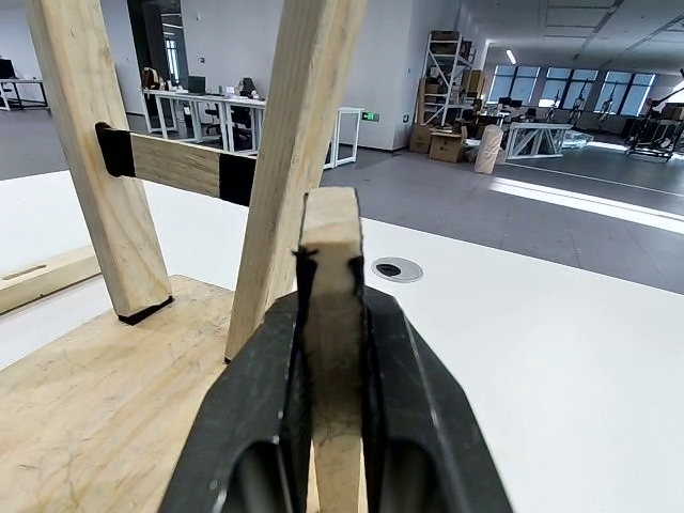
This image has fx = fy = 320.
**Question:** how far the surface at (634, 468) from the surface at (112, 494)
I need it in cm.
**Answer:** About 26.1 centimetres apart.

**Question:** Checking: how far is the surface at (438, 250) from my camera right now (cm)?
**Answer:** I'd say 40.8 centimetres.

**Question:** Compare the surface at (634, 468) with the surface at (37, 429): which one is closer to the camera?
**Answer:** The closer one is the surface at (37, 429).

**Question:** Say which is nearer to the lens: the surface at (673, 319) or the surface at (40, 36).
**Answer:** The surface at (40, 36).

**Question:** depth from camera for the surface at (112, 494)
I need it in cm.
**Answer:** 13.2 centimetres, roughly.

